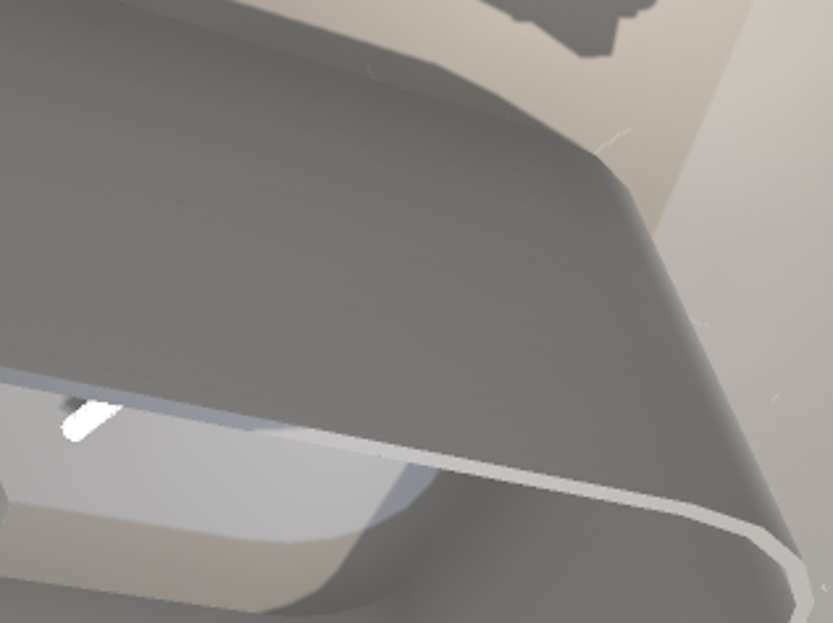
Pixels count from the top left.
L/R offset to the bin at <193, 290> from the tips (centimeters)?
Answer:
It comes to 3 cm to the left.
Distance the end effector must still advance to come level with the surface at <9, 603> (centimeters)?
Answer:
The surface at <9, 603> is 7 cm ahead.
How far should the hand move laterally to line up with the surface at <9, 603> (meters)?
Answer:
About 0.11 m to the left.
